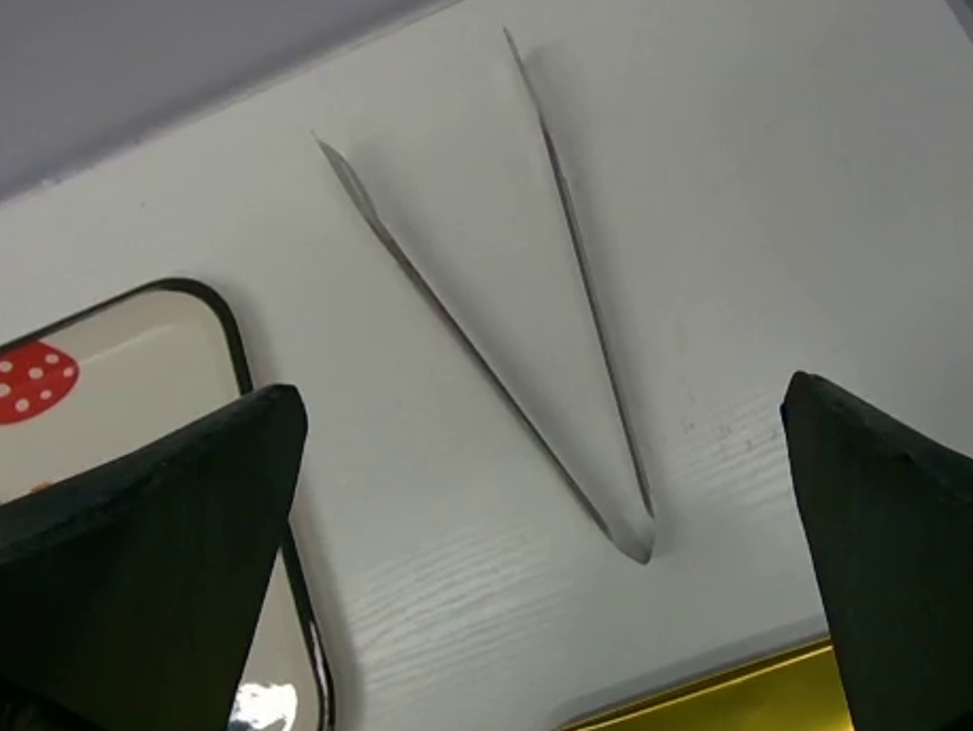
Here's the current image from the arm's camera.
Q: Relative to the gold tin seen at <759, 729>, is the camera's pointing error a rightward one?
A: no
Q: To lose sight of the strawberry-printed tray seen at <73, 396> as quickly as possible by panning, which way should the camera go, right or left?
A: right
